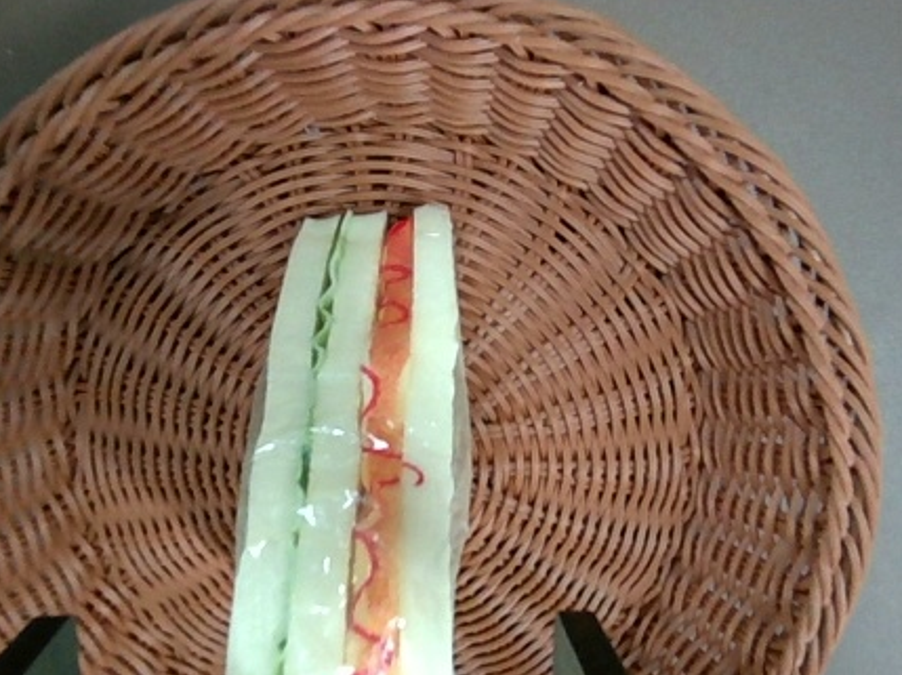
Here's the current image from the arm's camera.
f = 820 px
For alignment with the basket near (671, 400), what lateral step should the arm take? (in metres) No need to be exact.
Right 0.09 metres.
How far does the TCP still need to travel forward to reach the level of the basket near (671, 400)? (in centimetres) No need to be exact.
11 centimetres.
